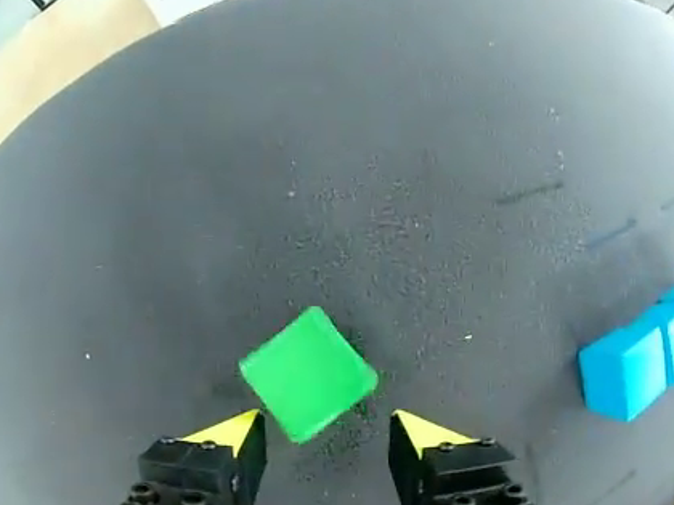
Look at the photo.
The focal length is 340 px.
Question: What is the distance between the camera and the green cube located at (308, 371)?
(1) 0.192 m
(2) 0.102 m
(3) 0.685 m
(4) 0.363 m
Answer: 2

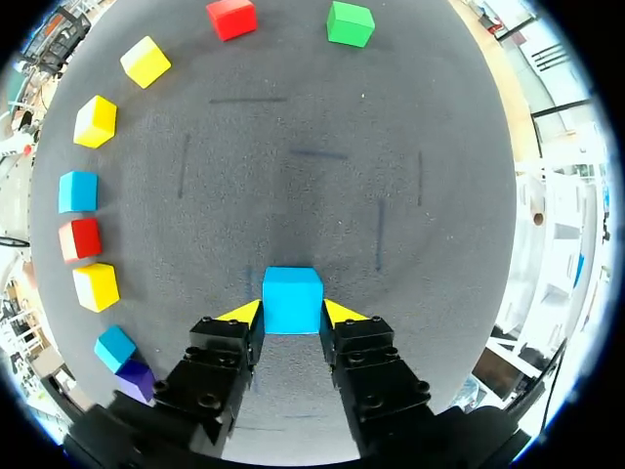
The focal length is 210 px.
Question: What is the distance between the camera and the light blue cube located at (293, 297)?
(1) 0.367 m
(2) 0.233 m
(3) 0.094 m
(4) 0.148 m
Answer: 3

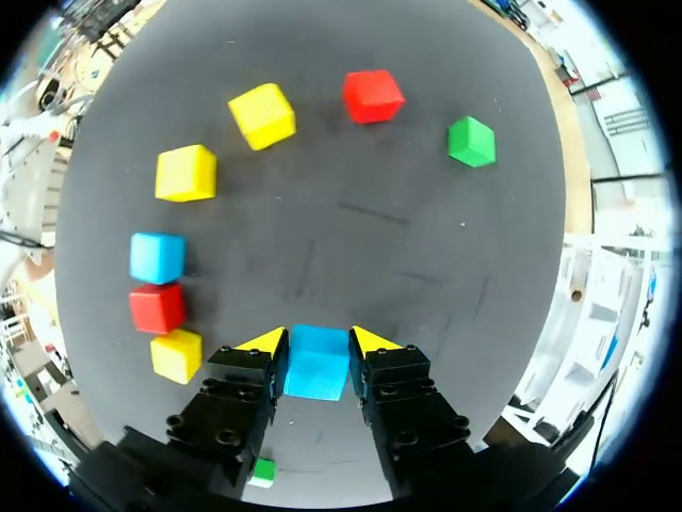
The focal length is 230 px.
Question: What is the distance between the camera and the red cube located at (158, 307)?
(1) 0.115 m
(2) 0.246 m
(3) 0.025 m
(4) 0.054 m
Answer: 1

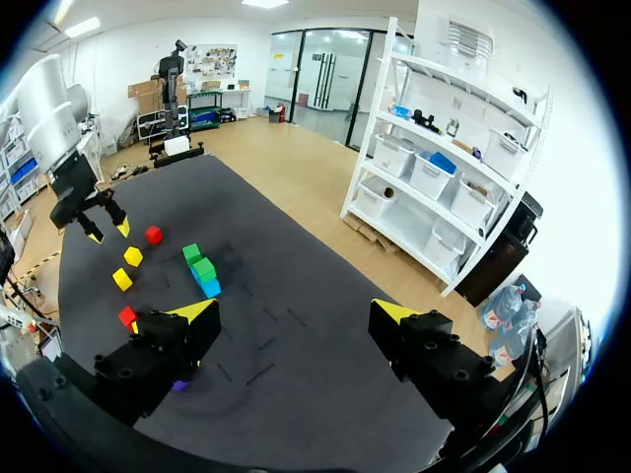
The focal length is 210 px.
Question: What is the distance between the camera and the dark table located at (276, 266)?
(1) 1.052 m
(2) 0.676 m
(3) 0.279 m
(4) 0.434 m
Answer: 4

